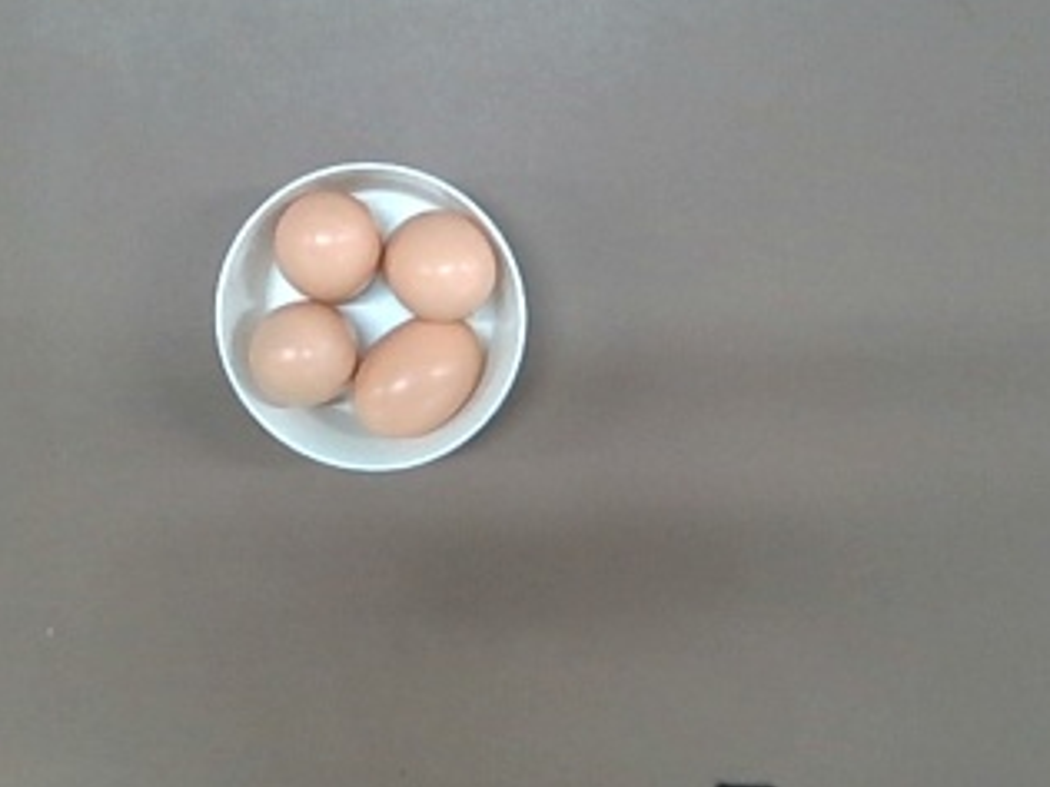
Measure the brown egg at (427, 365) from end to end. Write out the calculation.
Physical size: about 5.4 cm
Endpoints: (367, 426), (466, 327)
Apparent size = sqrt((466 - 367)^2 + (426 - 327)^2) = 140 px
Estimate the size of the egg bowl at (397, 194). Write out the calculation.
Physical size: about 12.0 cm
Endpoints: (217, 317), (526, 317)
Apparent size = 526 - 217 = 309 px
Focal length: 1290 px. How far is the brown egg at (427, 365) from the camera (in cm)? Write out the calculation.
Depth = focal length * physical size / apparent size = 1290 * 5.4 / 140 = 49.8 cm
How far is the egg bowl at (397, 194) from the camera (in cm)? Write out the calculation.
Depth = focal length * physical size / apparent size = 1290 * 12.0 / 309 = 50.1 cm
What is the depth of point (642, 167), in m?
0.520
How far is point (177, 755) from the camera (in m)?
0.575
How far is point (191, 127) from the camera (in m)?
0.529
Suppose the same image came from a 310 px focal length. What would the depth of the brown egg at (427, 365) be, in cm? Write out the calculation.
Depth = focal length * physical size / apparent size = 310 * 5.4 / 140 = 12.0 cm
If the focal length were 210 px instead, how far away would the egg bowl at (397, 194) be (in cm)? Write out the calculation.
Depth = focal length * physical size / apparent size = 210 * 12.0 / 309 = 8.2 cm
